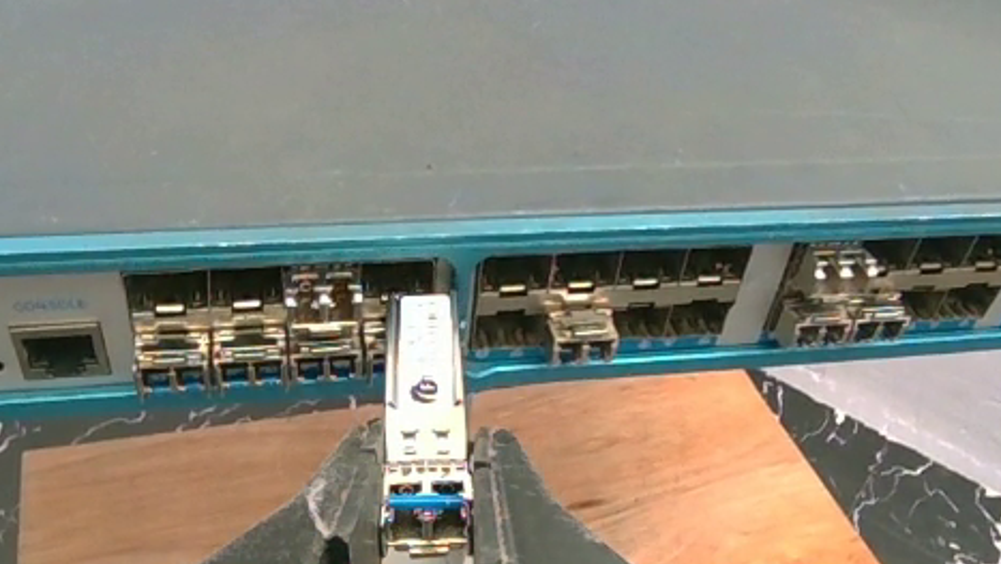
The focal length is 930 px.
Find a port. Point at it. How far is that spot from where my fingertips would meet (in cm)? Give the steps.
Where the fingertips would meet: at (428, 450), depth ≈ 14.9 cm
Port: at (56, 346), depth ≈ 17.5 cm
Ahead = object depth - fingertip depth = 17.5 - 14.9 = 2.6 cm
Right of the fingertips ≈ -7.2 cm
Down from the fingertips ≈ -1.6 cm
Distance = √(ahead² + right² + down²) = √(2.6² + (-7.2)² + (-1.6)²) = 7.8 cm
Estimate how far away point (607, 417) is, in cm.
56.7
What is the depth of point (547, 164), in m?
0.191
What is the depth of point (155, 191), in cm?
17.2
